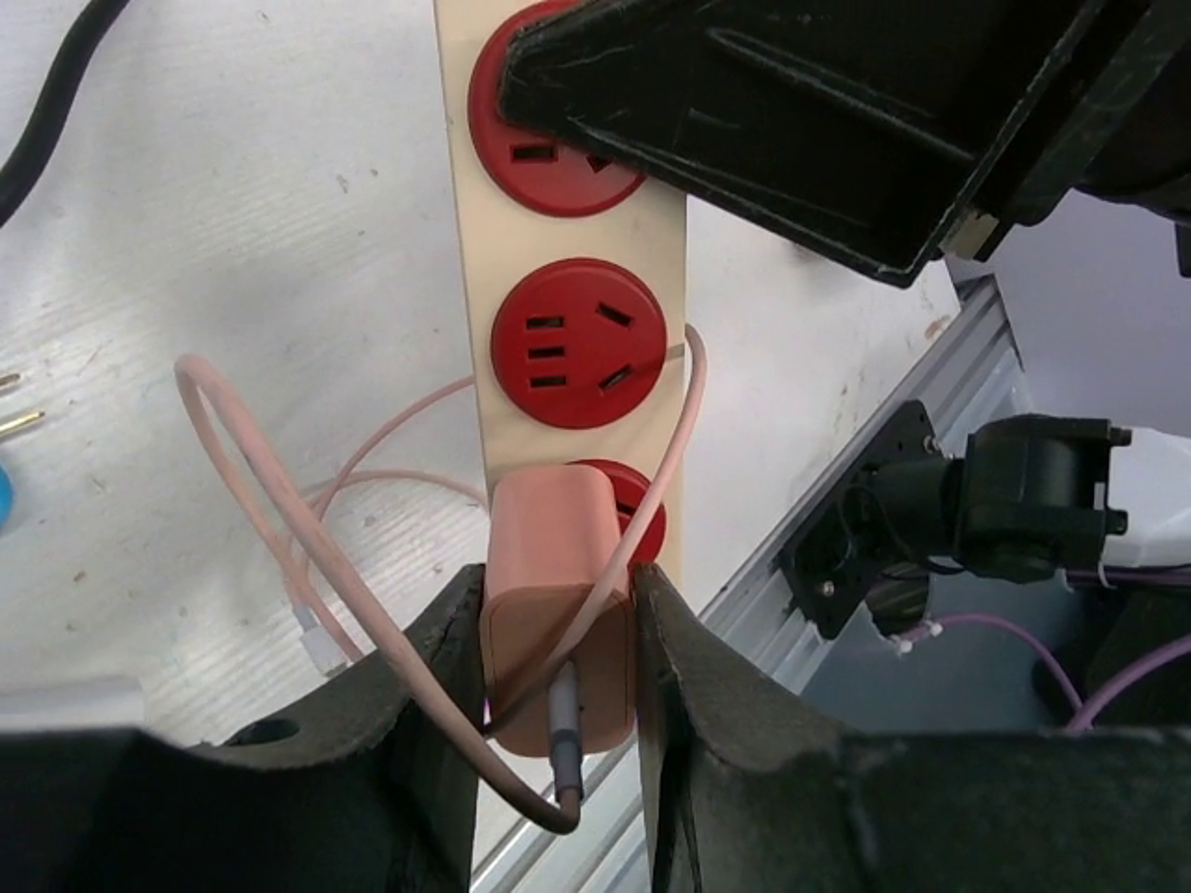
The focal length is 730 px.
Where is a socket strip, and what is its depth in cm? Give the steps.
Location: (510, 240)
Edges: (462, 246), (684, 222)
Apparent span = √((684 - 462)² + (246 - 222)²) = 223 px
Physical span ≈ 4.3 cm
Distance from the camera = focal length × physical span / apparent span = 730 × 4.3 / 223 = 14.1 cm
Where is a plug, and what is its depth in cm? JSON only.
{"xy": [555, 529], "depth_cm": 13.6}
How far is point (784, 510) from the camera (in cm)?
45.0
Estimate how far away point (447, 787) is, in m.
0.086
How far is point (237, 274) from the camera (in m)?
0.262
